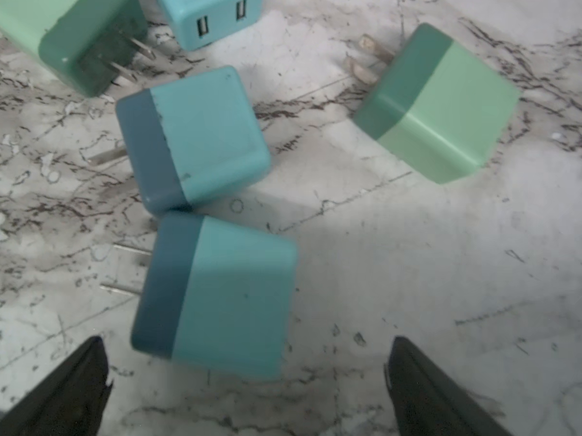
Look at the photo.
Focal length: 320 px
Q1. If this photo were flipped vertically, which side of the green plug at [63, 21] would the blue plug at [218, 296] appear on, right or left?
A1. Right

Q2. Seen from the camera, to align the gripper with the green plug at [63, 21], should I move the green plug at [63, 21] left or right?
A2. Right

